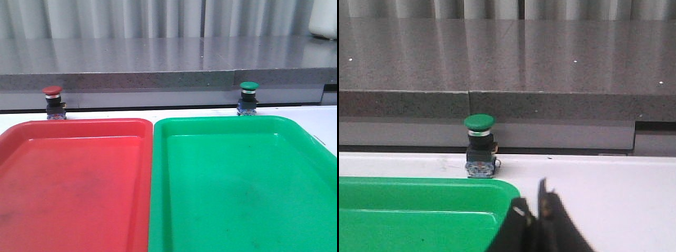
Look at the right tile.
(1) As viewed from the wrist camera, by how much is the green tray at (384, 232) above or below the gripper's line? No need to be exact.
Solution: Down: 18cm
(2) Side of the green button at (480, 145) with respect to the end effector: left or right?
Solution: Left
(3) Compute the lateral displacement of the green tray at (384, 232) from the center of the fingertips. No need to be exact.
Solution: Left: 15cm
(4) find the forward offset of the green tray at (384, 232) from the fingertips along the approach axis
No need to be exact.
Solution: Around 24cm
